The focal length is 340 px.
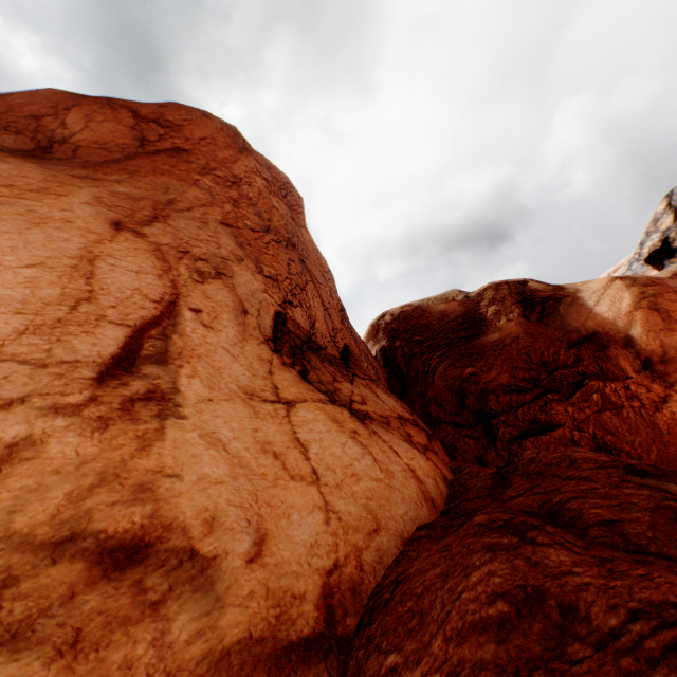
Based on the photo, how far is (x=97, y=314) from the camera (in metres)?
5.04

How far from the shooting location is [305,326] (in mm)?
9305

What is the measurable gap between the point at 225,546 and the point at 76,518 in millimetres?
1552

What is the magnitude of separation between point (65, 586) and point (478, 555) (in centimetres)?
397

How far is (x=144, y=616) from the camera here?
10.7 feet

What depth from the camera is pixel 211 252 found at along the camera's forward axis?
7.46 m

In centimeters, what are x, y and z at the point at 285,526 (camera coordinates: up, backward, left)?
(-240, -432, 68)

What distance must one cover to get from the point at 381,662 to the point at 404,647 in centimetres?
31

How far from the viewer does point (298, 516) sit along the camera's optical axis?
14.8 ft

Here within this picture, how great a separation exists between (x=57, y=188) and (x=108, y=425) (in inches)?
211

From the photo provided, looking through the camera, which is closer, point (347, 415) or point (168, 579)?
point (168, 579)

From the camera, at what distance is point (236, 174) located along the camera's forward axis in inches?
413

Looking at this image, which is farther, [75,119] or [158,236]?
[75,119]

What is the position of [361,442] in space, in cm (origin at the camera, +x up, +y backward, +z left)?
(-190, -616, -41)

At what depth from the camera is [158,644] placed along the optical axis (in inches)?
125

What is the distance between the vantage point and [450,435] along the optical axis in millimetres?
16453

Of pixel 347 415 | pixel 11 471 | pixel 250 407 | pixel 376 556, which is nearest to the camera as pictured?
pixel 11 471

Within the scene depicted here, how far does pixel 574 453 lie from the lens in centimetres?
478

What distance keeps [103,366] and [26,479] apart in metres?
1.61

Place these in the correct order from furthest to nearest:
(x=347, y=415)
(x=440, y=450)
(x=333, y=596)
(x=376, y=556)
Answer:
(x=440, y=450) → (x=347, y=415) → (x=376, y=556) → (x=333, y=596)

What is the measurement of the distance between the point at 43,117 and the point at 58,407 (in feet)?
28.7

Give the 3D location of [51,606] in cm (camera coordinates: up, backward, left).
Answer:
(-249, -314, 267)

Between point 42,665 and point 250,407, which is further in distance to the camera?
point 250,407
